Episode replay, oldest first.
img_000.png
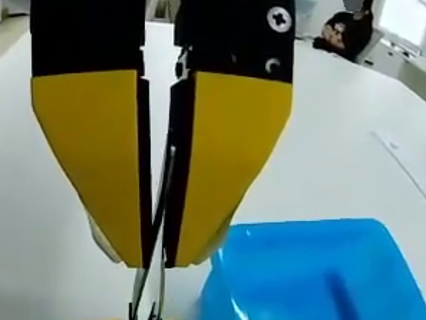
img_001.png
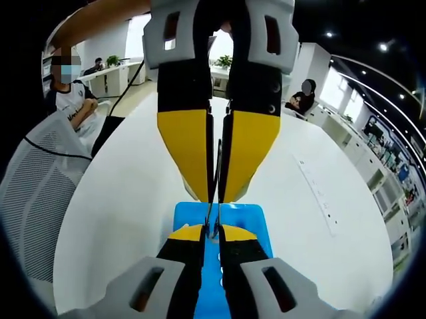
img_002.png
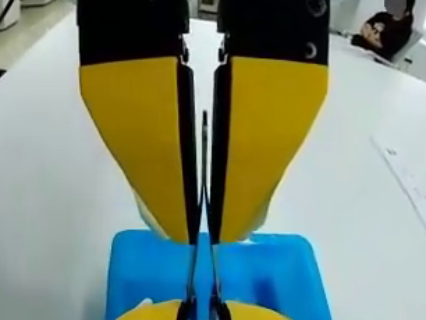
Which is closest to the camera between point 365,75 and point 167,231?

Point 167,231

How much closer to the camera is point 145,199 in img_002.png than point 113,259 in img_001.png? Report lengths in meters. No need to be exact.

0.06 metres

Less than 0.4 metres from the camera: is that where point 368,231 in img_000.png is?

Yes

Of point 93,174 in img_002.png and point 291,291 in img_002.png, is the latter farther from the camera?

No

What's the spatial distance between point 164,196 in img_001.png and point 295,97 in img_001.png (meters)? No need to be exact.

2.39 metres

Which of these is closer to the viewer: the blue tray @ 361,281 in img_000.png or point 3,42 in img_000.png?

The blue tray @ 361,281 in img_000.png

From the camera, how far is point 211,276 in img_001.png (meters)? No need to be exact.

0.15 metres

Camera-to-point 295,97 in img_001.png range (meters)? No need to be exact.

1.83 metres

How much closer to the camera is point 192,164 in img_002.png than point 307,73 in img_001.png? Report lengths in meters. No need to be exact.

2.68 metres

